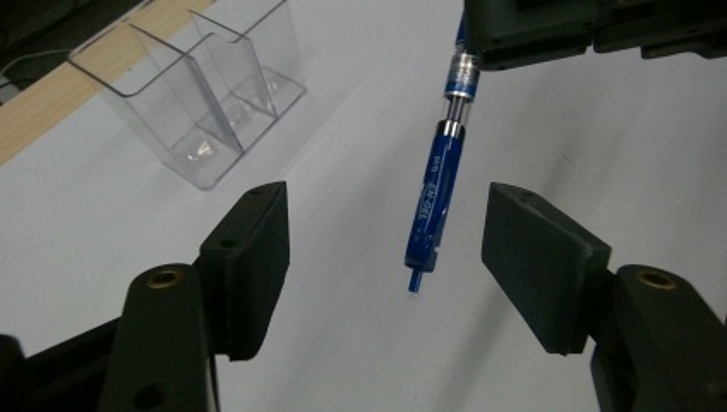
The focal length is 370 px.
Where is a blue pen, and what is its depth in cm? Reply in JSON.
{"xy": [460, 90], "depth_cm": 13.7}
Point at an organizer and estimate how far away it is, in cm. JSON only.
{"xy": [201, 79], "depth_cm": 22.5}
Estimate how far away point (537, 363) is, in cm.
22.1
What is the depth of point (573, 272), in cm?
7.5
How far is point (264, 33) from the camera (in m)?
0.248
